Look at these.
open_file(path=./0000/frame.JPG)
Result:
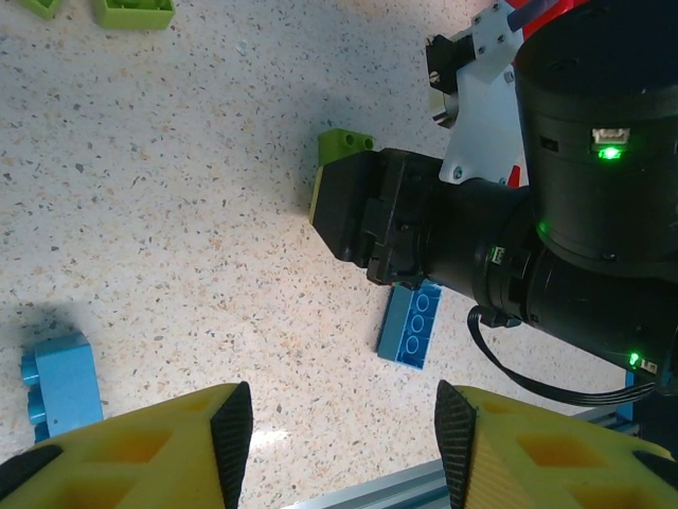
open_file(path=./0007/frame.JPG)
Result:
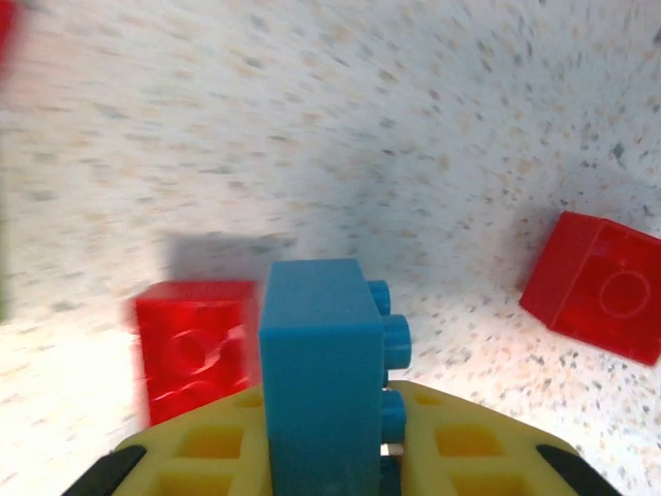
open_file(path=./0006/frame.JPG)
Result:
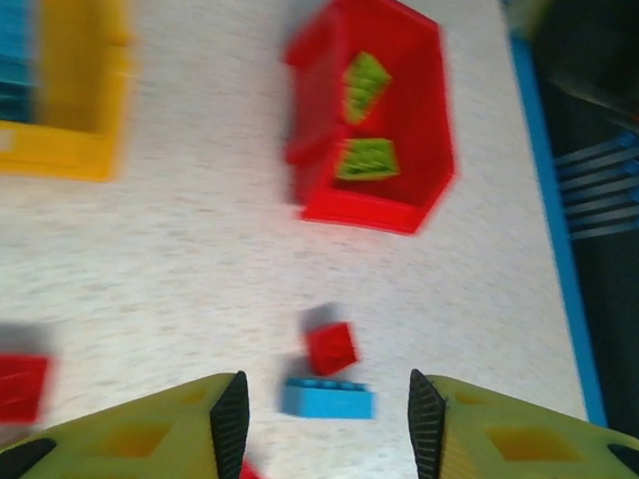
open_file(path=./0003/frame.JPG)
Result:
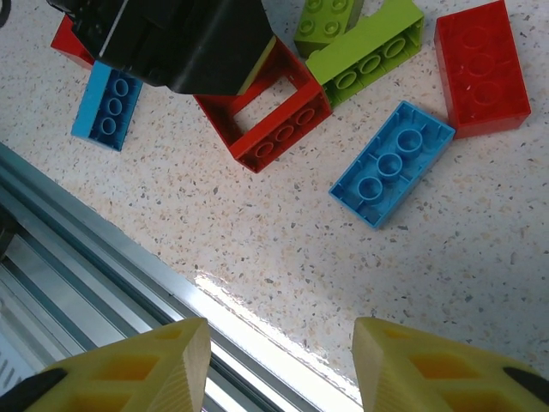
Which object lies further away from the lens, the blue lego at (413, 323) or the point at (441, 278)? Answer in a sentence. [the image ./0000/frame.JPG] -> For the blue lego at (413, 323) versus the point at (441, 278), the deeper object is the blue lego at (413, 323).
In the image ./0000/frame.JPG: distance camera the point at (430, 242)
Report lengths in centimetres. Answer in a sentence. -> Relative to the camera, the point at (430, 242) sits at a depth of 19.7 cm.
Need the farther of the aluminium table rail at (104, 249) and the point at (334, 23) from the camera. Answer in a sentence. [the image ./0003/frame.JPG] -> Comparing the aluminium table rail at (104, 249) with the point at (334, 23), the object at greater depth is the aluminium table rail at (104, 249).
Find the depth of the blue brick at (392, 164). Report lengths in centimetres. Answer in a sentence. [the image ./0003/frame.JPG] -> The blue brick at (392, 164) has a depth from the camera of 18.1 cm.
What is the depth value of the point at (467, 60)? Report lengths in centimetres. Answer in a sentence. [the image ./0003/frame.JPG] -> The depth of the point at (467, 60) is 17.3 cm.
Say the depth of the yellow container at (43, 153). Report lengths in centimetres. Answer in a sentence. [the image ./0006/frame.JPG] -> Relative to the camera, the yellow container at (43, 153) sits at a depth of 22.1 cm.
